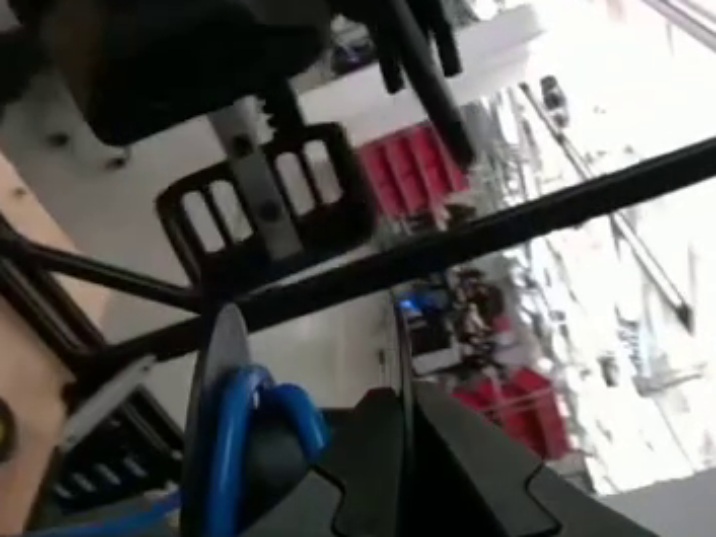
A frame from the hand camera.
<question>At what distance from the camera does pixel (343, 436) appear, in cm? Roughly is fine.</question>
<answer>8cm</answer>
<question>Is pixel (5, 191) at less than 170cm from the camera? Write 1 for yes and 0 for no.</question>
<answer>1</answer>
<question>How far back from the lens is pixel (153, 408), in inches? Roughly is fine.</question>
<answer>37in</answer>
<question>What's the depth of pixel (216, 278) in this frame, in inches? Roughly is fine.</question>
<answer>8in</answer>
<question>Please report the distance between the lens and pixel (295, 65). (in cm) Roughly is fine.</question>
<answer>16cm</answer>
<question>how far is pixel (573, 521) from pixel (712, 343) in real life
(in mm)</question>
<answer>4759mm</answer>
